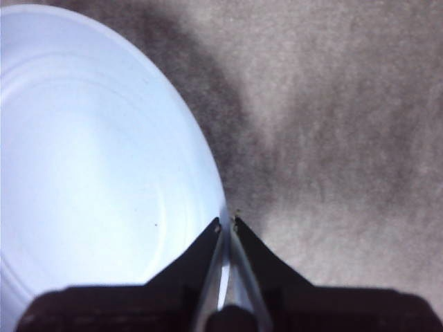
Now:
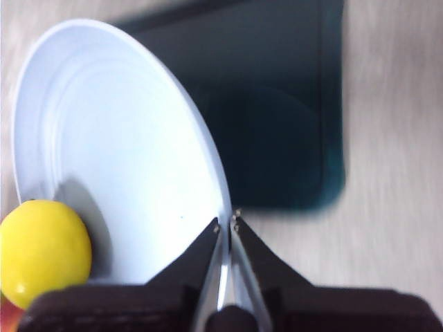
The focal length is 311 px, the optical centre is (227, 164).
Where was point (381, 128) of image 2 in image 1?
out of view
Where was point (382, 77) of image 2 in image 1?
out of view
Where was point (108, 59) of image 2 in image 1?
out of view
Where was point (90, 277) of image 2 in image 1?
out of view
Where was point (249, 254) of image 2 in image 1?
on the gripper
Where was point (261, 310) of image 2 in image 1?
on the gripper
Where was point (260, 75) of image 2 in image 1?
out of view
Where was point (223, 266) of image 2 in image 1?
moved
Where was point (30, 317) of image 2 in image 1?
on the gripper
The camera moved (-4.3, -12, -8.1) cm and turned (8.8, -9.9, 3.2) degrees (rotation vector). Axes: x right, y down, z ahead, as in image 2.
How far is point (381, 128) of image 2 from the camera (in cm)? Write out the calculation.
Match in image 1: out of view, so can't triangulate
Depth ~ 19.5 cm
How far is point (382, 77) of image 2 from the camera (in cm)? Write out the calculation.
Match in image 1: out of view, so can't triangulate
Depth ~ 19.3 cm
